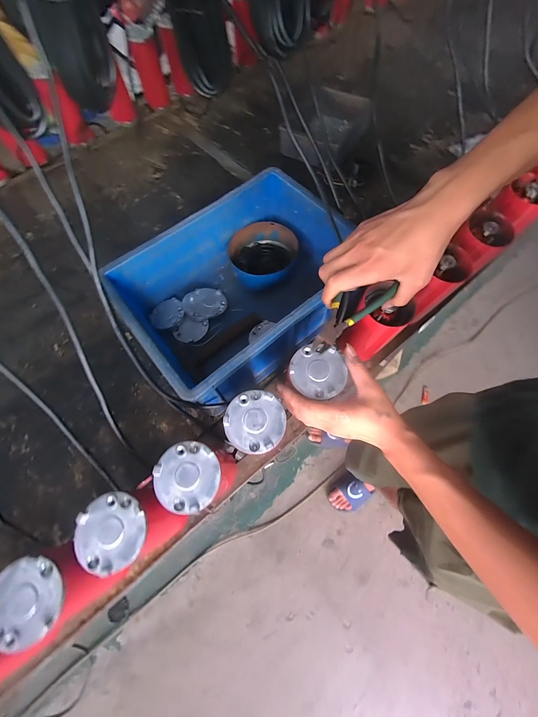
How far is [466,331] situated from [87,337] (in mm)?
1721

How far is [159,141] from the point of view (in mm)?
857

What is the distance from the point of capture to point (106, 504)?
306mm

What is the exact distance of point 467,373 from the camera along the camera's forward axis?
54.22 inches

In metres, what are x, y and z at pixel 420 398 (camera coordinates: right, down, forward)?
(0.736, 0.193, 1.334)

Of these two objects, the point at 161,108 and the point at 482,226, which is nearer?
the point at 482,226

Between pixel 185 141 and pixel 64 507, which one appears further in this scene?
pixel 185 141

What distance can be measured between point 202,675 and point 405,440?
4.139ft

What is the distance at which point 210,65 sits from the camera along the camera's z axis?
366mm

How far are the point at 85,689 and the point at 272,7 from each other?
1.88 meters

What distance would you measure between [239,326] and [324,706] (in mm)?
1316

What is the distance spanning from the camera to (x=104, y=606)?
413 mm

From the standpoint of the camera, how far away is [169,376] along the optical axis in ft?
1.28

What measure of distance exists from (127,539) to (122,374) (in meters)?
0.35

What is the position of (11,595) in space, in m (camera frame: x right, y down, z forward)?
(-0.262, 0.241, 0.280)

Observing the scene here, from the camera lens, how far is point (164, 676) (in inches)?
38.08

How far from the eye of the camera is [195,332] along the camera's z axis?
56.8cm

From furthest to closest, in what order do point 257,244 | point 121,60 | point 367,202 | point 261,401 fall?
1. point 121,60
2. point 367,202
3. point 257,244
4. point 261,401

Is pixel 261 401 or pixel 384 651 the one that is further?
pixel 384 651

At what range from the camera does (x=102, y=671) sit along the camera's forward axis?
39.92 inches

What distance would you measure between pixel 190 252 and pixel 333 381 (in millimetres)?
401

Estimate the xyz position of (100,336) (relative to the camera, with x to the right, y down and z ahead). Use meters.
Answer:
(-0.366, -0.047, 0.598)

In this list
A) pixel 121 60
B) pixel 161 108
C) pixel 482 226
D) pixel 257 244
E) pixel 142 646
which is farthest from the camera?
pixel 142 646
